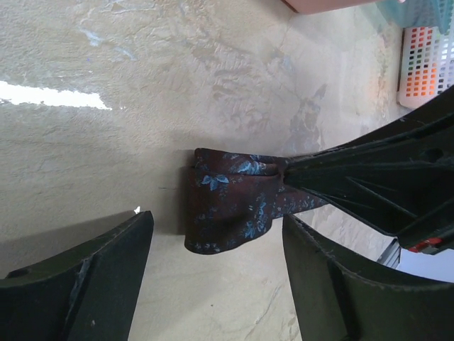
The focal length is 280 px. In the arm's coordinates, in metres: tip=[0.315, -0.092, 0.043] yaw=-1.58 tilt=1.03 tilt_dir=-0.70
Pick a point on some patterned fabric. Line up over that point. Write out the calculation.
Patterned fabric: pixel (238, 192)
Spot straight below the gripper: (215, 218)
Offset right in the image ~ 0.014 m
Offset up in the image ~ 0.013 m
Image right, in the arm's axes = (cos(yaw), sin(yaw)) = (cos(-1.58), sin(-1.58)) = (-0.009, -1.000)
Image up, in the arm's axes = (-sin(yaw), cos(yaw)) = (1.000, -0.009)
Move = offset right * image right + offset up * image up = 0.014 * (-0.009, -1.000) + 0.013 * (1.000, -0.009) = (0.013, -0.014) m
Goal = tip + move = (0.315, -0.092) + (0.013, -0.014) = (0.328, -0.106) m
Distance to move = sqrt(0.013**2 + (-0.014)**2) = 0.019 m
Already lined up (within 0.02 m)? 0.019 < 0.02, so yes
